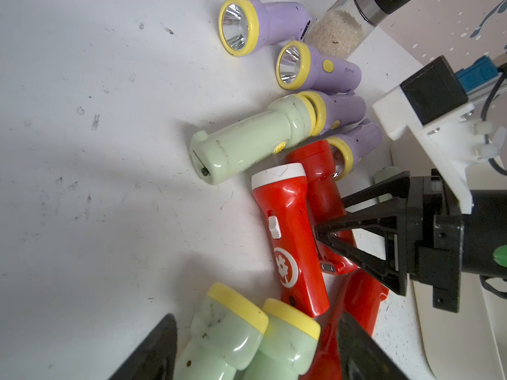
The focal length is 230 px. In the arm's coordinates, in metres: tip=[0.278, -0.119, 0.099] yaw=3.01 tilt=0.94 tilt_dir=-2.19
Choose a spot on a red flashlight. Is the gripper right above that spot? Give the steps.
Red flashlight: pixel (281, 182)
Going straight down, the gripper lands at: (207, 307)
Error right in the picture ≈ 0.050 m
Error up in the picture ≈ 0.081 m
Picture right, in the arm's axes = (cos(yaw), sin(yaw)) = (cos(3.01), sin(3.01)) = (-0.991, 0.131)
Picture up, in the arm's axes = (-sin(yaw), cos(yaw)) = (-0.131, -0.991)
Move = error right × picture right + error up × picture up = 0.050 × (-0.991, 0.131) + 0.081 × (-0.131, -0.991) = (-0.060, -0.074) m
Target = tip + move = (0.278, -0.119) + (-0.060, -0.074) = (0.218, -0.193) m
Length of the move = √((-0.060)² + (-0.074)²) = 0.095 m
Lined up (within 0.02 m)? 0.095 ≥ 0.02, so no
